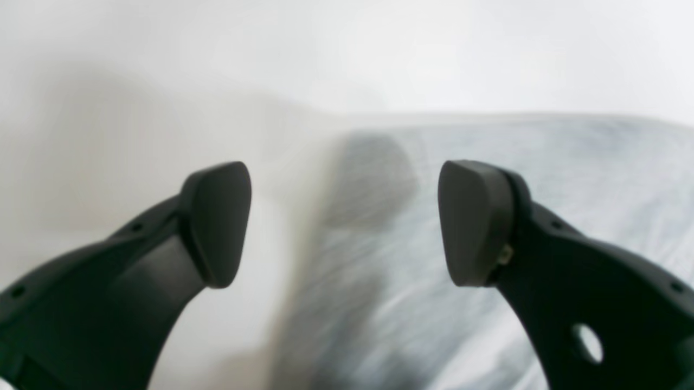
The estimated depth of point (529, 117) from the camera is 14.7 centimeters.
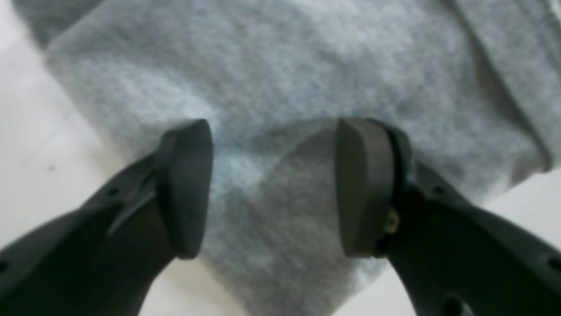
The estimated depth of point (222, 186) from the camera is 11.8 centimeters.
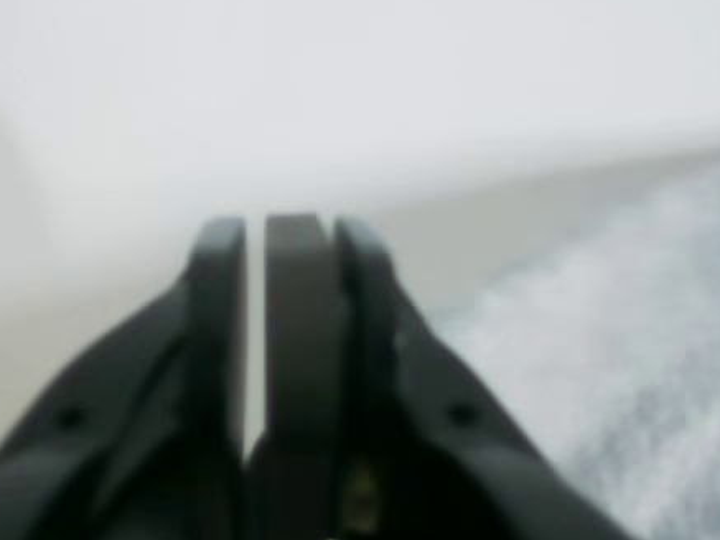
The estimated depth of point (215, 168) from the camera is 18.4 centimeters.
